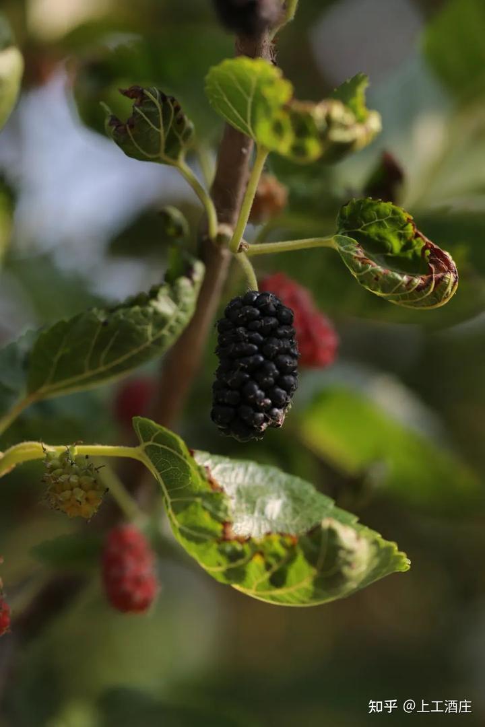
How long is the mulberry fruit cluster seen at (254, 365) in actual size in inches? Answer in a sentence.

A ruler laid along the mulberry fruit cluster seen at (254, 365) would read about 0.8 inches.

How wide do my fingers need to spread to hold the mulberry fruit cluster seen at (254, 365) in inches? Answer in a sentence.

Edge to edge, the mulberry fruit cluster seen at (254, 365) spans 0.4 inches.

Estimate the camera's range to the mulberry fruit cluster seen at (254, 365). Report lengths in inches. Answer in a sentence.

The camera is separated from the mulberry fruit cluster seen at (254, 365) by 7.2 inches.

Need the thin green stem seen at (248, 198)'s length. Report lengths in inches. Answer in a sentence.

Measured end to end, the thin green stem seen at (248, 198) is approximately 0.6 inches.

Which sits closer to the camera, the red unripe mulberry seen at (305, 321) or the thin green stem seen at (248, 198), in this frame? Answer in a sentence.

Of the red unripe mulberry seen at (305, 321) and the thin green stem seen at (248, 198), the lower depth value goes to the thin green stem.

